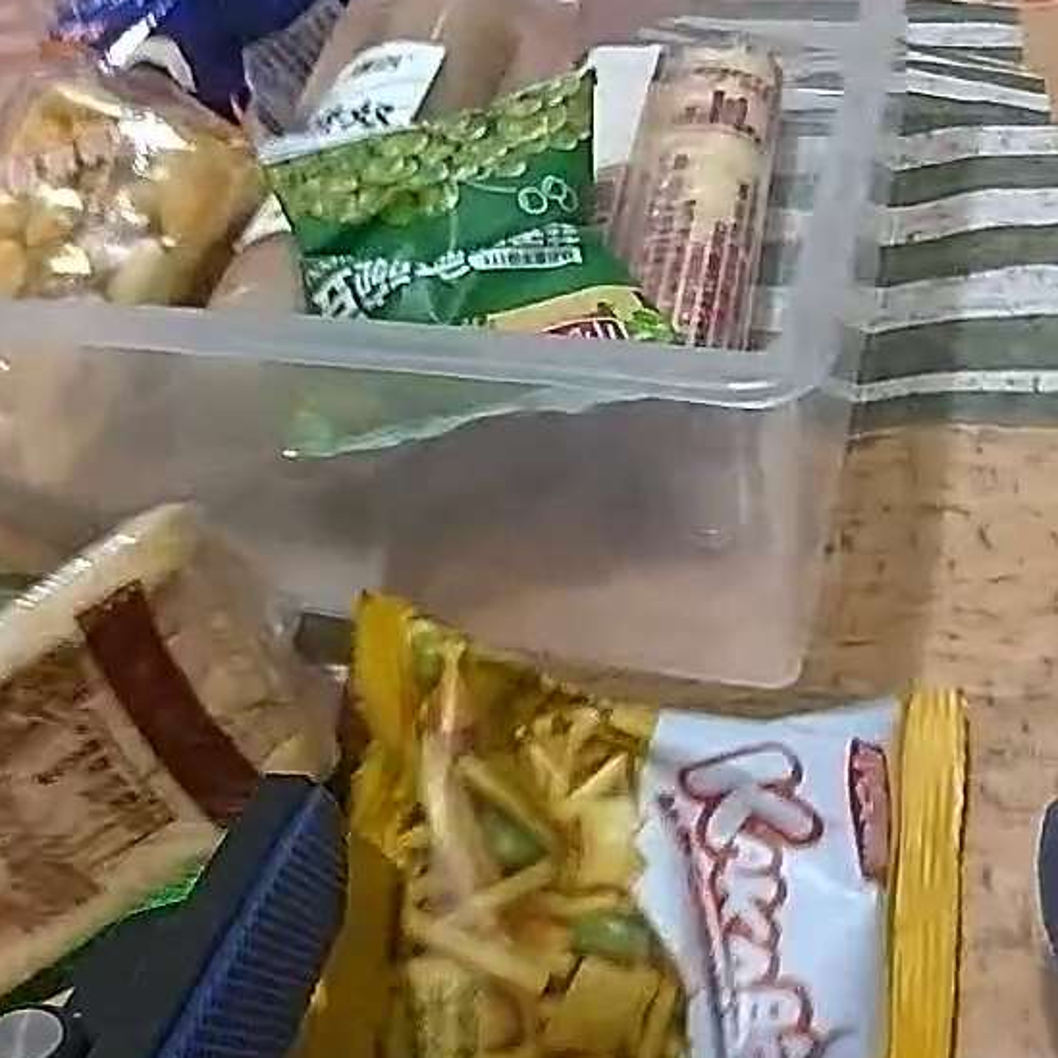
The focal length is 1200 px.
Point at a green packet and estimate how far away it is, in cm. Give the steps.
Pixel: (448, 216)
Edge pixels: (307, 292), (593, 214)
Size in the image = sqrt((593 - 307)^2 + (292 - 214)^2) = 296 px
Real size ≈ 4.5 cm
Distance = focal length * real size / size in the image = 1200 * 4.5 / 296 = 18.2 cm
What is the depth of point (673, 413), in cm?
12.2
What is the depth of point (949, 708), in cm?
15.9
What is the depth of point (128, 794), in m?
0.122
